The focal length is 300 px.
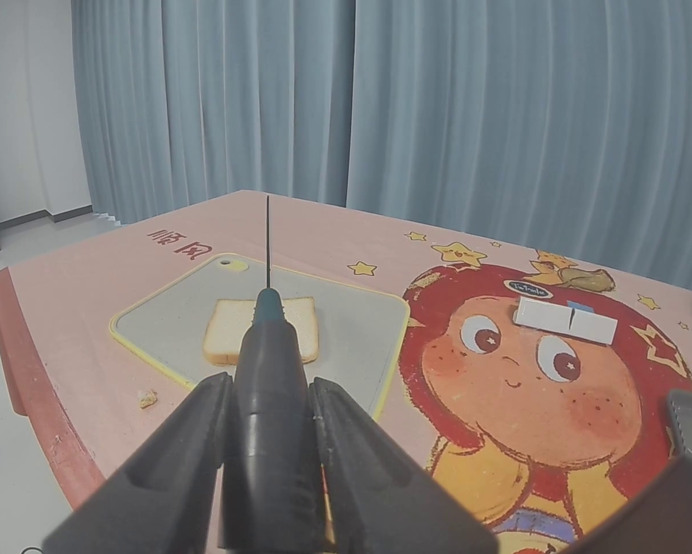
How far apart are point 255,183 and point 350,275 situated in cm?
114.9

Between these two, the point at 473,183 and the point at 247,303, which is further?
the point at 473,183

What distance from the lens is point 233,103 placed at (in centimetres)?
118.8

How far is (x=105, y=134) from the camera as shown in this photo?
1.809 meters

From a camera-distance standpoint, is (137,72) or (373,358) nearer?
(373,358)

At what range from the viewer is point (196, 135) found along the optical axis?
1.367 meters

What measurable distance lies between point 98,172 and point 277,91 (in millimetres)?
2340

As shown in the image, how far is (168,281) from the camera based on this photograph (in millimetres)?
319

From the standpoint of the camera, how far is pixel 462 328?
0.303 metres

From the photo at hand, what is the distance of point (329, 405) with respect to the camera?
0.261 feet

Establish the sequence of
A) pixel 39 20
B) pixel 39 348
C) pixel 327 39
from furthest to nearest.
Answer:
pixel 39 20
pixel 327 39
pixel 39 348

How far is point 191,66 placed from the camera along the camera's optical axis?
3.862 feet

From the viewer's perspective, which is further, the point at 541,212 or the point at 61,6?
the point at 61,6

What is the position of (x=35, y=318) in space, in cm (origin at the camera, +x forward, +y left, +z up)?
(21.0, 32.1, -6.2)

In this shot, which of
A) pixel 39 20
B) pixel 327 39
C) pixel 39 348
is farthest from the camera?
pixel 39 20

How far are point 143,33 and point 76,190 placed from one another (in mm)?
2102

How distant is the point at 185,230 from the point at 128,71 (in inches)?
79.88

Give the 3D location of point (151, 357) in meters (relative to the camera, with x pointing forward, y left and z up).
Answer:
(0.214, 0.157, -0.073)

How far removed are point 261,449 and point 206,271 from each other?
0.319m

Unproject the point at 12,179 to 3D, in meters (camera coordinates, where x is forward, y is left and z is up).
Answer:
(1.744, 3.404, 0.887)

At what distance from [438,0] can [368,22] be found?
0.243m

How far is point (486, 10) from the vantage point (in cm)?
65.7

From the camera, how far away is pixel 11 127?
1.526 meters
